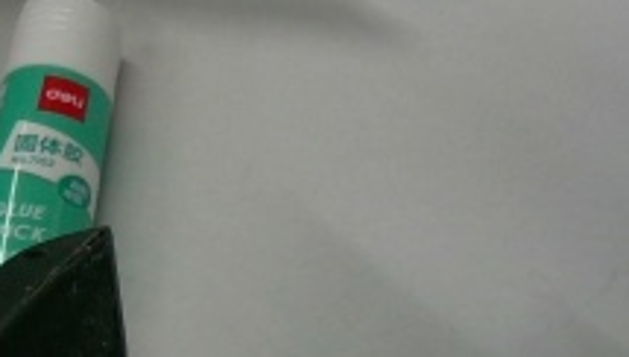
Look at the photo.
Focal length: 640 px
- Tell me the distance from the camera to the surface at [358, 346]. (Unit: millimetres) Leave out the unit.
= 131
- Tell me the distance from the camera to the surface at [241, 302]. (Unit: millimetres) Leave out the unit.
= 141
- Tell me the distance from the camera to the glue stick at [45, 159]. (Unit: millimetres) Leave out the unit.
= 141
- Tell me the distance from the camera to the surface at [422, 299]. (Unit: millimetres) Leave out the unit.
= 134
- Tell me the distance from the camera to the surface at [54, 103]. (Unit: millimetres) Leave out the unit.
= 149
